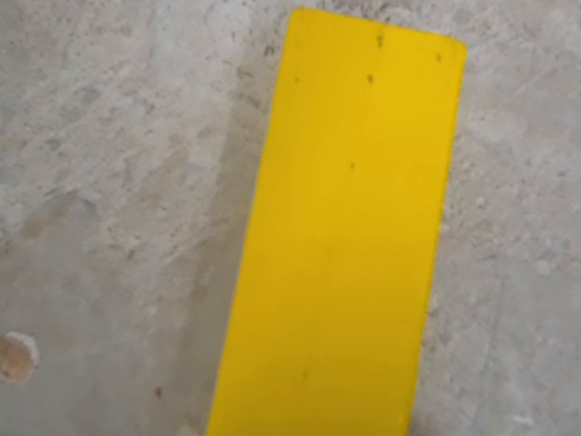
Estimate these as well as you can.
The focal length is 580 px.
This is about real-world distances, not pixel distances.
1. Any idea how far point (370, 65) is from point (565, 30)?
About 3.9 centimetres.
2. Give the depth of point (25, 257) relative to the camera.
About 10.2 centimetres.
3. What's the camera depth reading for point (530, 363)?
About 9.8 centimetres.
4. Along the viewing direction, how far away is point (194, 402)?
About 10.1 centimetres.
5. Let me know the depth of point (341, 193).
About 9.0 centimetres.
6. How far into the scene is point (565, 30), counting from the camera?
About 10.1 centimetres.
7. the depth at point (370, 65)?
About 9.1 centimetres.
8. How far is point (294, 177) from me, looking through this camera?
About 9.0 centimetres.
